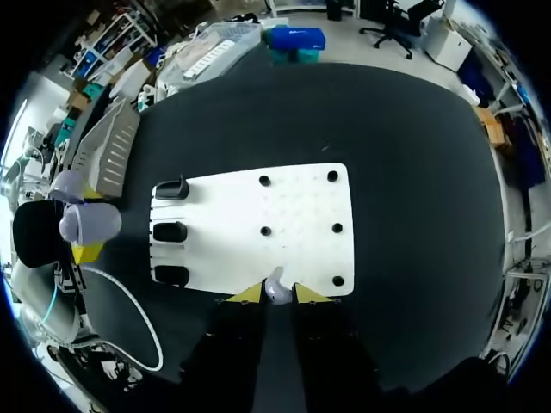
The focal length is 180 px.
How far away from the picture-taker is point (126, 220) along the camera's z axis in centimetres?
26.9

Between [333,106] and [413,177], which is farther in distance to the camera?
[333,106]

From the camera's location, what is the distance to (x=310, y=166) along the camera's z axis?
0.697 feet

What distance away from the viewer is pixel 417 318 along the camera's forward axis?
0.170m

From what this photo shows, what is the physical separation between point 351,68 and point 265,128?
0.697 feet

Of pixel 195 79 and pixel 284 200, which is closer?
pixel 284 200

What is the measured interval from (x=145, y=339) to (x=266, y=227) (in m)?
0.356

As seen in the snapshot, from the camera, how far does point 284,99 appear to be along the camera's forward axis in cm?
24.2

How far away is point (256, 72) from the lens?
26.2 cm

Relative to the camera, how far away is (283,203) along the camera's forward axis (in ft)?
0.694

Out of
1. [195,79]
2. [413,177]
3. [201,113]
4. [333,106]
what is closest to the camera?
[413,177]

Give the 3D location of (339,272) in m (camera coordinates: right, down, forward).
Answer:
(0.068, 0.064, 0.191)

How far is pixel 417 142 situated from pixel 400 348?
0.309 meters

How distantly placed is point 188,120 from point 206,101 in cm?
4.9

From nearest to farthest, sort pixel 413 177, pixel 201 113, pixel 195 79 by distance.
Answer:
pixel 413 177
pixel 201 113
pixel 195 79

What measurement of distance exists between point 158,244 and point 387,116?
406mm

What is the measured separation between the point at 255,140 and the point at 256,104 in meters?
0.072

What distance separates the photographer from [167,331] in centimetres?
22.5

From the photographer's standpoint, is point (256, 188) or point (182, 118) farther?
point (182, 118)

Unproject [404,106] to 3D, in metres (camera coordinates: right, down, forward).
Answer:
(0.209, -0.184, 0.208)

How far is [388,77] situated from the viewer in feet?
0.717

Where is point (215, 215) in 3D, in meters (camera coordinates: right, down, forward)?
(-0.082, -0.001, 0.224)

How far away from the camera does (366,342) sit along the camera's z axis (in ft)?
0.589
